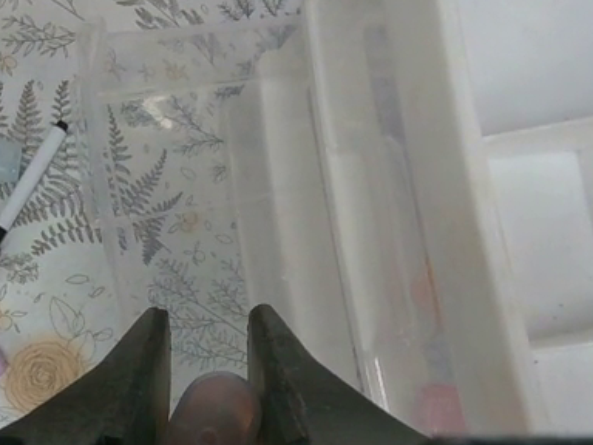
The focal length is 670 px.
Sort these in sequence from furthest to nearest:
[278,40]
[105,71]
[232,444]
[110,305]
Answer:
[278,40]
[105,71]
[110,305]
[232,444]

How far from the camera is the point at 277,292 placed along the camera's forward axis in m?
0.409

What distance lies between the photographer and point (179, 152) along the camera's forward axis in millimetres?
404

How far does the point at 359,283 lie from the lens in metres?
0.275

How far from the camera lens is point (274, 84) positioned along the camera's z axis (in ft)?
1.159

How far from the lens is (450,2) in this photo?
215mm

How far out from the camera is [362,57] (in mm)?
285

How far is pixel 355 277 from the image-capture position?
10.85 inches

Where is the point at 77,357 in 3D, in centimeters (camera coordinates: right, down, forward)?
(-12.2, 7.5, 35.8)

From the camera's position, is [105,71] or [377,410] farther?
[105,71]

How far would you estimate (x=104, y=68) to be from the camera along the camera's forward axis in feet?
1.300

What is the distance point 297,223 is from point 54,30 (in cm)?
19.2

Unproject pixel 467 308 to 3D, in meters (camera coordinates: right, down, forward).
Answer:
(0.051, 0.026, 0.209)

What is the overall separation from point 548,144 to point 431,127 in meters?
0.040

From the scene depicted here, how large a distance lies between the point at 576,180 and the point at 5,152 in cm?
28.0

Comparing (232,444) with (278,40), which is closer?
(232,444)

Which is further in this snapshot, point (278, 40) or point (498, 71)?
point (278, 40)

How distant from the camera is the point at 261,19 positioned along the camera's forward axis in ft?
1.455

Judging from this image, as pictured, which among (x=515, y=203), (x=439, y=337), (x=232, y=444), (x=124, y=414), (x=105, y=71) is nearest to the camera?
(x=124, y=414)

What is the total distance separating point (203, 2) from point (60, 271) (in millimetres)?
196

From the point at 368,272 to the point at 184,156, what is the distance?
0.567 feet

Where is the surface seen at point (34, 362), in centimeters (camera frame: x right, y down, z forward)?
(-14.3, 7.6, 34.9)

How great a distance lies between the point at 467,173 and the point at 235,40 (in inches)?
10.49
